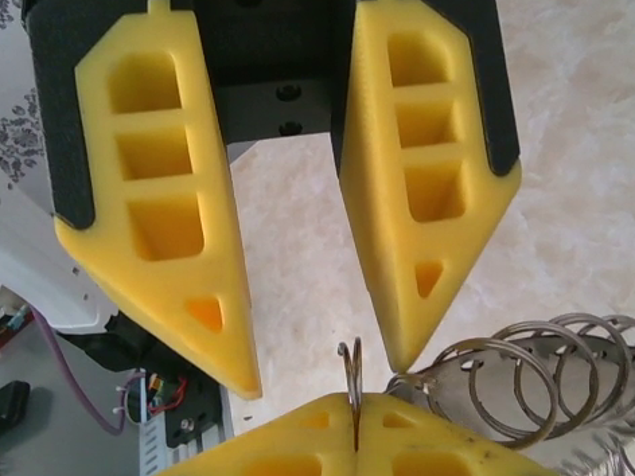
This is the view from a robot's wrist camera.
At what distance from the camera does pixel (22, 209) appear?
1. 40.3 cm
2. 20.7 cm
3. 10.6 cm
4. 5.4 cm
1.
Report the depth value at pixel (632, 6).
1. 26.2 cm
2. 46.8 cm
2.
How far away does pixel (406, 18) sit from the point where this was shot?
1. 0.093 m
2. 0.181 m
1.
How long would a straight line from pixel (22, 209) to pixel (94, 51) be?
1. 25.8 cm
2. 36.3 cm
2.
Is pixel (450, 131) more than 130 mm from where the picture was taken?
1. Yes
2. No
2.
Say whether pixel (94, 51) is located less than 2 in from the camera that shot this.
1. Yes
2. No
2.
